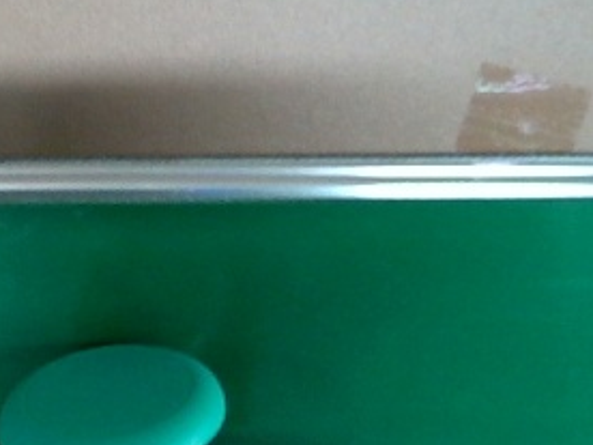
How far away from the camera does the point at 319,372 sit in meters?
0.161

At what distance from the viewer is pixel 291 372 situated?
6.32 inches

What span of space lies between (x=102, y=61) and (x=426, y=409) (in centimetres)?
11.6

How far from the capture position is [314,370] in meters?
0.161

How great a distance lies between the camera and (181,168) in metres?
0.154

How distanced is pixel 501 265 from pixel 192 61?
9.6 cm

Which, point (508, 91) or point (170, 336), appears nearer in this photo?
point (170, 336)

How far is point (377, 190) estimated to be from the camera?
0.498 feet

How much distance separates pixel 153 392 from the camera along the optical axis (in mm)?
146

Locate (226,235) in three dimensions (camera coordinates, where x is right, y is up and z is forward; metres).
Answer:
(-0.013, -0.002, 0.152)

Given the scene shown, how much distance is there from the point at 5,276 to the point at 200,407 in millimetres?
44

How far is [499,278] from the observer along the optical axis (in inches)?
6.22

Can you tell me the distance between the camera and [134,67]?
0.686 ft

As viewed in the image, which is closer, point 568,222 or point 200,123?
point 568,222

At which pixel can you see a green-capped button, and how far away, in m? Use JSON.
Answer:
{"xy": [112, 420], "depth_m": 0.139}

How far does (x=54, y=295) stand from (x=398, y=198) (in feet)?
0.216

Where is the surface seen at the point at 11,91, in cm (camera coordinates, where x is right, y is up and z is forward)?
(-7.4, 3.4, 20.9)

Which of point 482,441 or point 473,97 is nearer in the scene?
point 482,441
